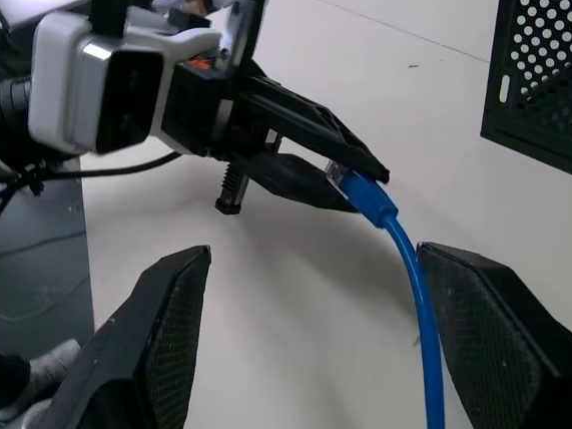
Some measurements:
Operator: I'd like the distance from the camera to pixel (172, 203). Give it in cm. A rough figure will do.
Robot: Maybe 32 cm.
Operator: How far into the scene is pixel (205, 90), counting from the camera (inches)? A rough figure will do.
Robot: Pixel (205, 90) sits about 7 in away.
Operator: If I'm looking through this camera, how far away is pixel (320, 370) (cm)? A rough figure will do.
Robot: 20 cm, roughly.
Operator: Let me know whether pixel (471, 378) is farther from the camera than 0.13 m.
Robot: no
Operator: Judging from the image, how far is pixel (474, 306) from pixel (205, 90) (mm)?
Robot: The distance is about 134 mm.
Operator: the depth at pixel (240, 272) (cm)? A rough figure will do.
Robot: The depth is 26 cm.
